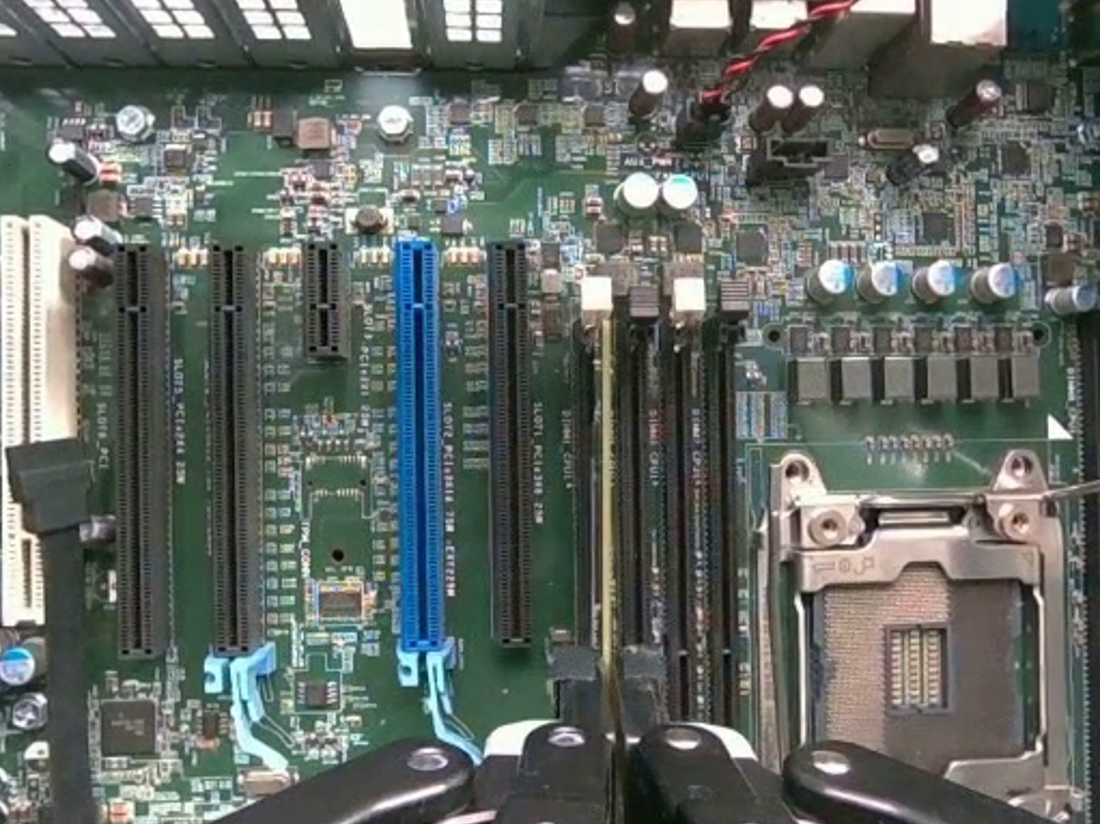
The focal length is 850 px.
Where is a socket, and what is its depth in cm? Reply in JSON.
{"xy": [913, 633], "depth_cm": 20.0}
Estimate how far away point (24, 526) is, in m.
0.17
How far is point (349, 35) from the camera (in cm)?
18.2
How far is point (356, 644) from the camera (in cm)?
19.3
